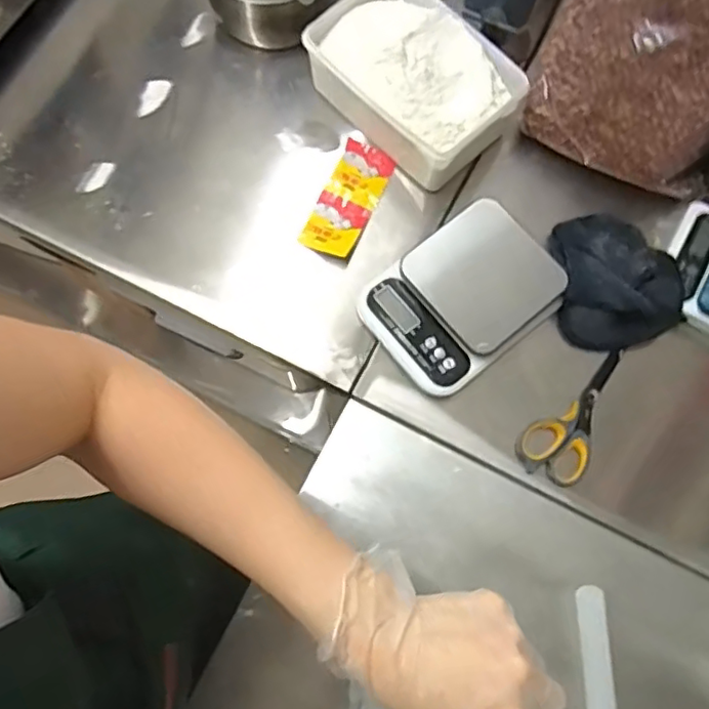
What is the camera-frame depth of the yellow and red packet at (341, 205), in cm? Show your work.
Edges: (374, 147), (320, 254)
Physical size across the view ≈ 13.7 cm
Apparent size = sqrt((374 - 320)^2 + (254 - 147)^2) = 120 px
Focal length ≈ 620 px
Depth = focal length * physical size / apparent size = 620 * 13.7 / 120 = 70.8 cm
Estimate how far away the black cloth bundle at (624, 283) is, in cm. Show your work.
Edges: (610, 214), (610, 352)
Physical size across the view ≈ 14.8 cm
Apparent size = 352 - 214 = 138 px
Depth = focal length * physical size / apparent size = 620 * 14.8 / 138 = 66.5 cm
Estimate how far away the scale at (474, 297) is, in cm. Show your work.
Edges: (390, 358), (533, 238)
Physical size across the view ≈ 20.0 cm
Apparent size = sqrt((533 - 390)^2 + (358 - 238)^2) = 187 px
Depth = focal length * physical size / apparent size = 620 * 20.0 / 187 = 66.3 cm
